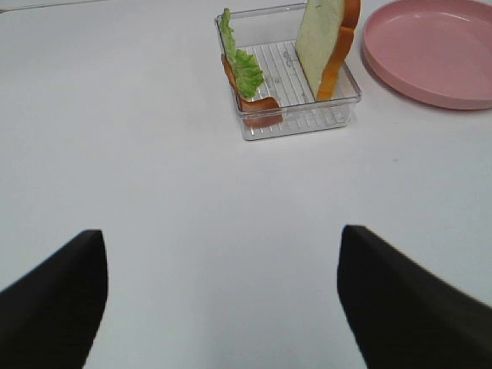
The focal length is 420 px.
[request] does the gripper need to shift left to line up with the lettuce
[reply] no
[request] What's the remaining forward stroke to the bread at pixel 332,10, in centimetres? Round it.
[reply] 37
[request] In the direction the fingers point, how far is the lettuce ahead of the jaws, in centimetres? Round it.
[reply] 44
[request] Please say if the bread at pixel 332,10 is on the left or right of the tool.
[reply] right
